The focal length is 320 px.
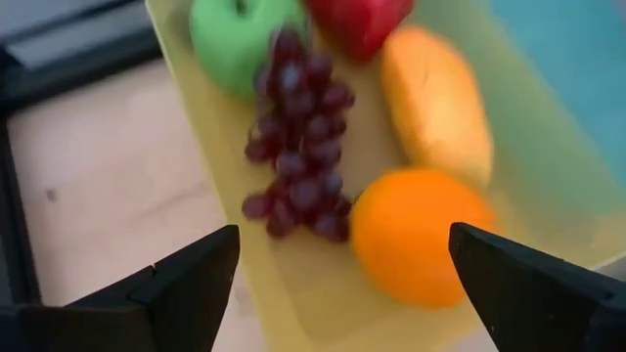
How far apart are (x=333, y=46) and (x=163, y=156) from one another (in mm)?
150

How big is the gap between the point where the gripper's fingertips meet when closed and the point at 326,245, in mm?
98

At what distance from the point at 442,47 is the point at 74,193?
0.261 metres

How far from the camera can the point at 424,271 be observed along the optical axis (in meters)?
0.140

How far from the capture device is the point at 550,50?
0.259 meters

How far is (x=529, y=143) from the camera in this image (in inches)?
9.12

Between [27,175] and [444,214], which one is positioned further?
[27,175]

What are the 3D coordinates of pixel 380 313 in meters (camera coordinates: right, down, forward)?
(0.040, 0.082, 0.193)

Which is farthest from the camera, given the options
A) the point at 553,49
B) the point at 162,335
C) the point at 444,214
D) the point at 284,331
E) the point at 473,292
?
the point at 553,49

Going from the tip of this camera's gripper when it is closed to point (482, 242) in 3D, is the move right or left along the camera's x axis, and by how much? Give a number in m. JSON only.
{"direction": "right", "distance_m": 0.036}

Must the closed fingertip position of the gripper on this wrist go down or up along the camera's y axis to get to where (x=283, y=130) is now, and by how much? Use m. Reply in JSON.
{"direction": "up", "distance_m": 0.047}

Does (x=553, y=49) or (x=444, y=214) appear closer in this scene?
(x=444, y=214)

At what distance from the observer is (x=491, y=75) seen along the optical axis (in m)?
0.250

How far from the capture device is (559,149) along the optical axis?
23.1 cm

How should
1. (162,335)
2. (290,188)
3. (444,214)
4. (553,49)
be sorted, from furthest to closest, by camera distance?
1. (553,49)
2. (290,188)
3. (444,214)
4. (162,335)

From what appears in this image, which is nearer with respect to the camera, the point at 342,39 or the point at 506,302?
the point at 506,302

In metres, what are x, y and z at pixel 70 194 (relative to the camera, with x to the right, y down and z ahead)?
(-0.171, 0.010, 0.220)

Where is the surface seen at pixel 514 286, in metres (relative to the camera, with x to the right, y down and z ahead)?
(0.048, 0.026, 0.076)

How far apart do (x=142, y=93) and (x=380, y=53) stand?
18.6cm

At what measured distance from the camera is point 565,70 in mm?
253

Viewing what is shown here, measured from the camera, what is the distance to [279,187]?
0.566 ft

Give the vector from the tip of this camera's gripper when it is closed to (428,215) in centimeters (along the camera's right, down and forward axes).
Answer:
(4.2, -0.2, 3.7)

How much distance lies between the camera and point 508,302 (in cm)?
7.9

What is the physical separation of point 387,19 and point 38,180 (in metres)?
0.264

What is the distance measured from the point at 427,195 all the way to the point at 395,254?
3.3 centimetres

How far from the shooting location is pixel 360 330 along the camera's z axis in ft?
0.624
